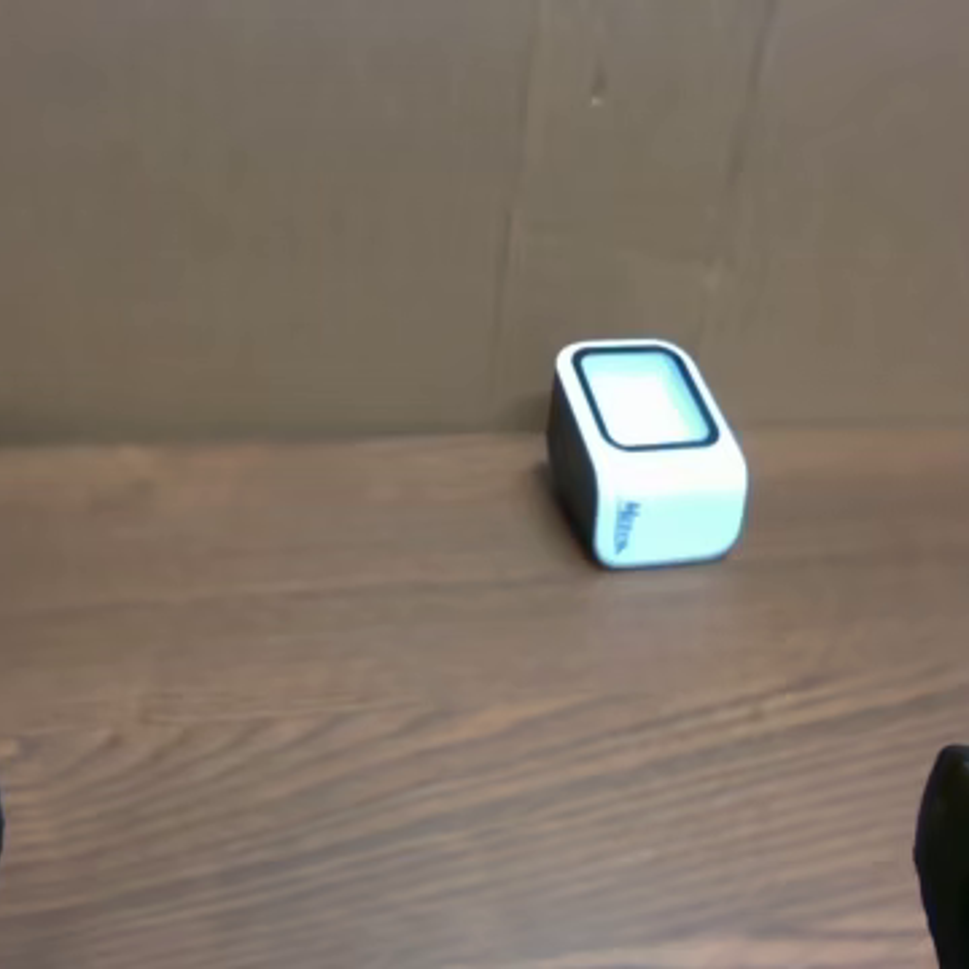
<question>How far should the jaws open to grab the small white box scanner at (647, 467) in cm?</question>
<answer>It's about 10.8 cm across.</answer>
